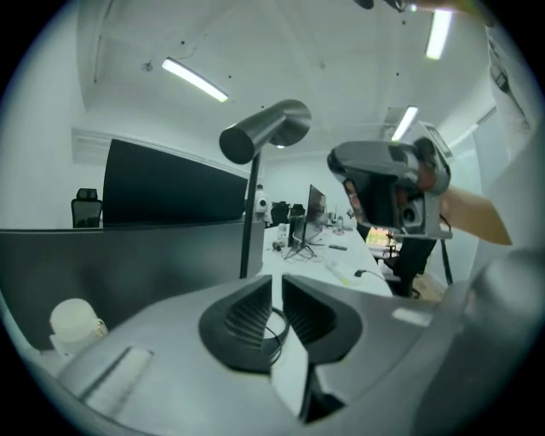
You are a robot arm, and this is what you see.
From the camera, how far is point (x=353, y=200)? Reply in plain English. Relative to the camera, point (x=353, y=200) sits at a depth of 16.5 cm.
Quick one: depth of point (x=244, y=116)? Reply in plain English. The range from the camera to point (x=244, y=116) is 300.1 cm.
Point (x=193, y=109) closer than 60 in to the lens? No.
